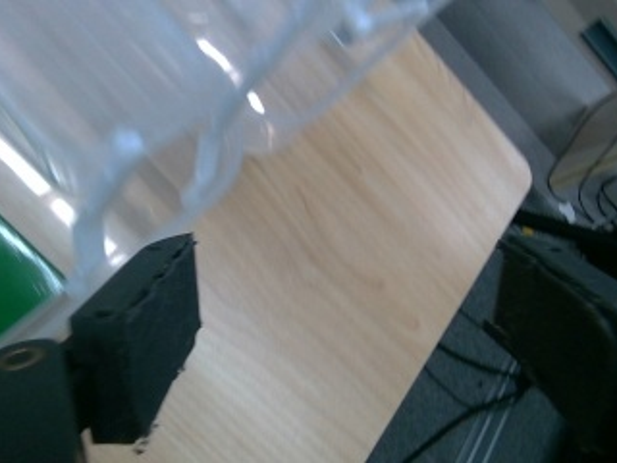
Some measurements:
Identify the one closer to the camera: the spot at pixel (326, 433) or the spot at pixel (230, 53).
The spot at pixel (326, 433).
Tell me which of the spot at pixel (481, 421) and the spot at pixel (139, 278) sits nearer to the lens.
The spot at pixel (139, 278).
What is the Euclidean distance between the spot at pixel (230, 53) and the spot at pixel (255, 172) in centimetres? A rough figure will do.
11 cm.
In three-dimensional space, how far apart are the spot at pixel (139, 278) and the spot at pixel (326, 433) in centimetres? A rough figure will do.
23 cm.
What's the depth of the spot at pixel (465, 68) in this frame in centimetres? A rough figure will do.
146 cm.
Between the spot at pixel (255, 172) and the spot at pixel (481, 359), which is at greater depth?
The spot at pixel (481, 359).
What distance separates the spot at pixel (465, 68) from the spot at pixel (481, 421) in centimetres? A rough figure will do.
114 cm.
